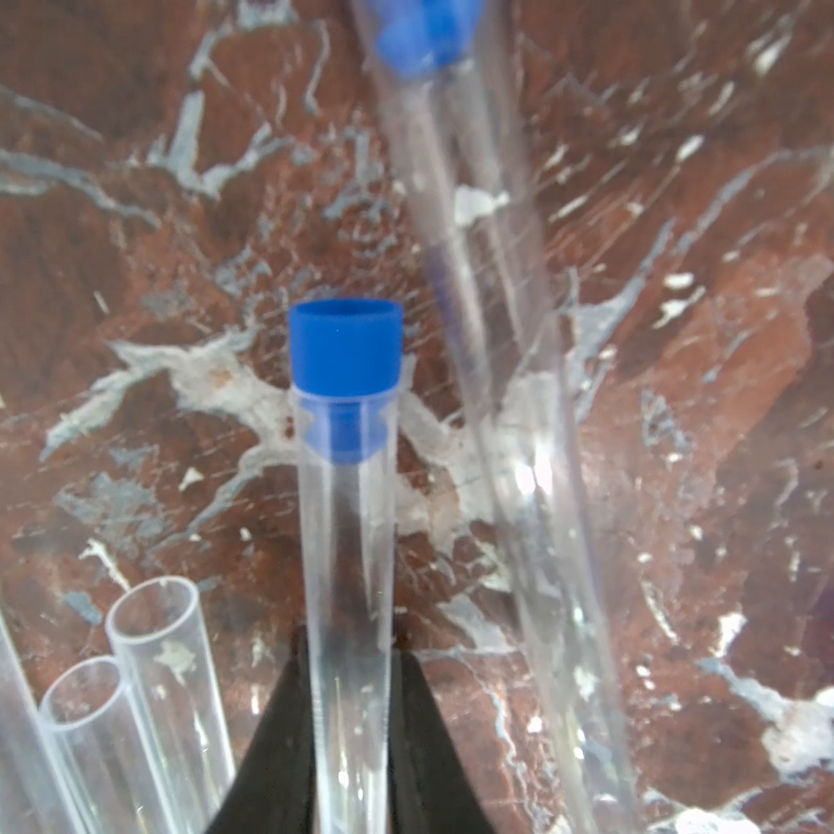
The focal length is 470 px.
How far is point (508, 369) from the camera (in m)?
0.073
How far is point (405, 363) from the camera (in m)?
0.073
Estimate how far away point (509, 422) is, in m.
0.076
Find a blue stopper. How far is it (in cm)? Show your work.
Location: (425, 36)
Endpoints: (376, 39), (472, 39)
Size in the image = 472 - 376 = 96 px
Real size ≈ 1.2 cm
Depth = focal length × real size / size in the image = 470 × 1.2 / 96 = 5.9 cm
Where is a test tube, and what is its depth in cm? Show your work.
Location: (156, 623)
Endpoints: (137, 714), (220, 697)
Size in the image = √((220 - 137)² + (714 - 697)²) = 85 px
Real size ≈ 1.7 cm
Depth = focal length × real size / size in the image = 470 × 1.7 / 85 = 9.4 cm
